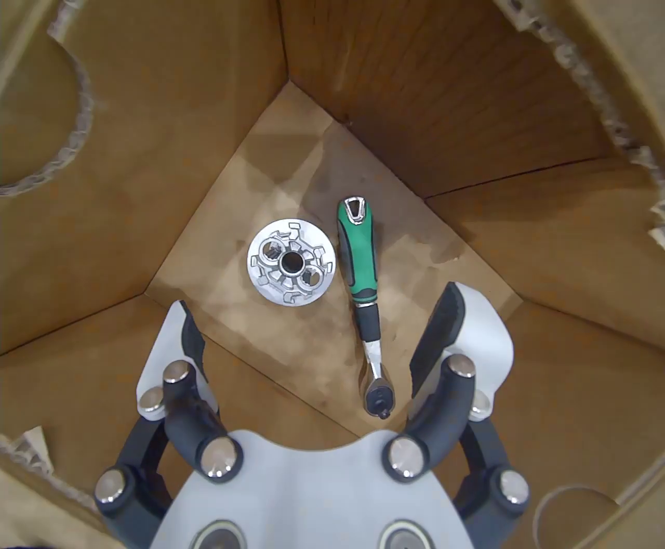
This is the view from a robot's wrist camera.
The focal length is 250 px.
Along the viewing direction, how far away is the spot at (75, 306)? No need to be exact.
Along the camera's viewing axis, the spot at (75, 306) is 14 centimetres out.
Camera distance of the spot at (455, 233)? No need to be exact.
The distance between the lens and the spot at (455, 233) is 22 centimetres.
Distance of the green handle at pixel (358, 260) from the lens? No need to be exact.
The camera is separated from the green handle at pixel (358, 260) by 20 centimetres.
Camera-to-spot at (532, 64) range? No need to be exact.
The camera sees the spot at (532, 64) at a depth of 7 centimetres.
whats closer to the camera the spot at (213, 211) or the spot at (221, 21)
Comparing the spot at (213, 211) with the spot at (221, 21), the nearer to the camera is the spot at (221, 21).
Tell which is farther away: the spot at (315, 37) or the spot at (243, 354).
Between the spot at (315, 37) and the spot at (243, 354), the more distant from the lens is the spot at (243, 354).
